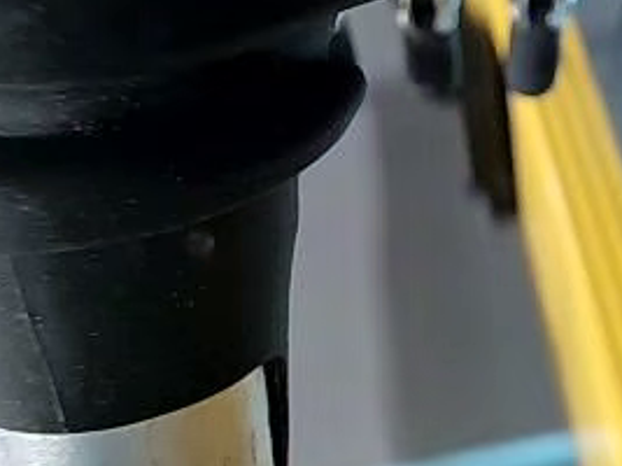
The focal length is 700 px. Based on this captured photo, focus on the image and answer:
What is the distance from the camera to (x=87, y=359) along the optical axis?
81mm

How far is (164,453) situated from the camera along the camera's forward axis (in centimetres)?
8.9

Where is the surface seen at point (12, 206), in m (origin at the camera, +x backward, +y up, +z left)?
(-0.064, 0.002, 0.024)

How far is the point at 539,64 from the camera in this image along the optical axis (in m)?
0.168

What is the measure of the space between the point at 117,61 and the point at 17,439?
2.02 inches

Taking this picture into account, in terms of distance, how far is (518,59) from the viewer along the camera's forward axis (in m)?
0.170

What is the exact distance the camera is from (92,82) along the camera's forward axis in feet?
0.194

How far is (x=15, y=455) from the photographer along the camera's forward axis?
90mm

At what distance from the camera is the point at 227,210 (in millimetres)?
74

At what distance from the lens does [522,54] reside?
167mm

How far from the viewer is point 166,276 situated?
7.6 cm

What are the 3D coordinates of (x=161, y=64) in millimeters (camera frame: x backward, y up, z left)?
(-59, 14, 12)

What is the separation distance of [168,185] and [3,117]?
14mm

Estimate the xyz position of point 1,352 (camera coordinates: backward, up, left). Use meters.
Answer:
(-0.080, -0.012, 0.031)
